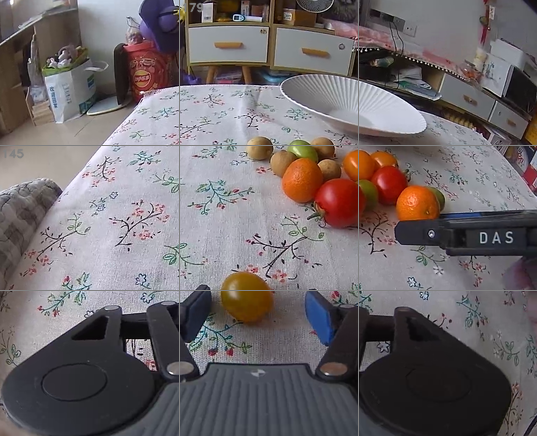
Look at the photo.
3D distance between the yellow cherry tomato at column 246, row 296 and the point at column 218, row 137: 21 cm
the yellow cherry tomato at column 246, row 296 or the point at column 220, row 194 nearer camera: the yellow cherry tomato at column 246, row 296
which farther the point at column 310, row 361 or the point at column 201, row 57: the point at column 201, row 57
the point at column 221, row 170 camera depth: 25 cm
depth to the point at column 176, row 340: 7 cm
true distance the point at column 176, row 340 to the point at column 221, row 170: 20 cm
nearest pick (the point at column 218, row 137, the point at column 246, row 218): the point at column 246, row 218
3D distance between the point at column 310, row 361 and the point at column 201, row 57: 123 cm
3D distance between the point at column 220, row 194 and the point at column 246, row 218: 4 cm
